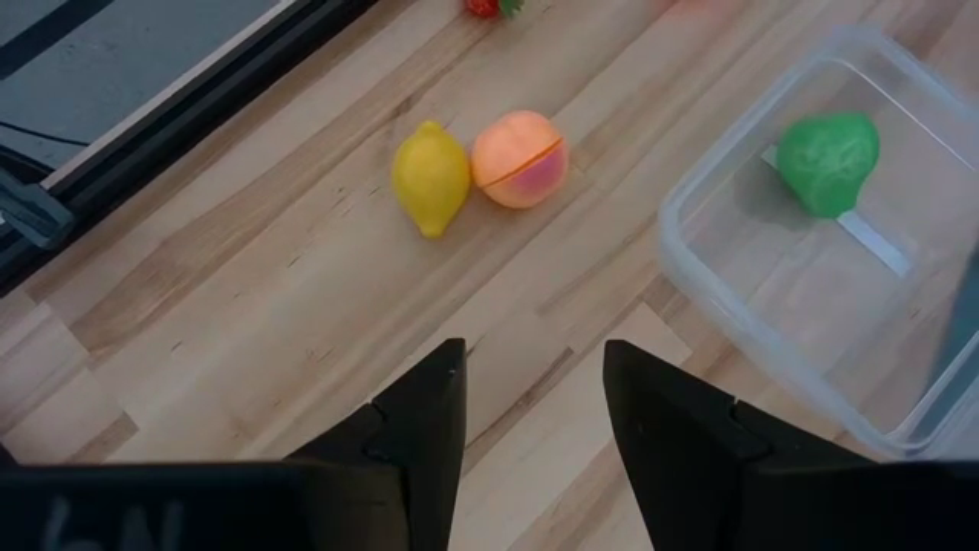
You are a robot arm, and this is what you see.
Q: lateral offset of the container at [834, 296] from the end effector's fingertips. Right 20 centimeters
What's the remaining forward stroke to the container? 18 centimeters
Must the jaws be moved left so they line up with the lemon at [430, 170]? Yes
How far past the fingertips, in the pointing direction, is the orange-pink round toy fruit? 17 centimeters
Estimate how much forward motion is left before the fingertips come level with the lemon at [430, 170]. 17 centimeters
Teleop check: in the wrist view, should I jog up or down to line up with the lemon at [430, 170], and how far? Up 2 centimeters
Please check if the fingers are aligned to the orange-pink round toy fruit within 2 centimeters. No
